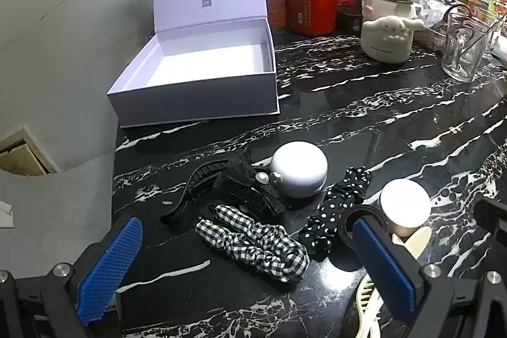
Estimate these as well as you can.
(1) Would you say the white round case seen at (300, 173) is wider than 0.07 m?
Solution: no
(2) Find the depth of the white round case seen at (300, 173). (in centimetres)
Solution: ~20.4 cm
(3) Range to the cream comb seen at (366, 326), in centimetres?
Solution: ~12.2 cm
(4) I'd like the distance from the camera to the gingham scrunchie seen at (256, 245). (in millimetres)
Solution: ~180 mm
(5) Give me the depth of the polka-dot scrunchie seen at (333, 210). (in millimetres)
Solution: ~185 mm
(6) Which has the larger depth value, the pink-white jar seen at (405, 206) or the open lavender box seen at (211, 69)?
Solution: the open lavender box
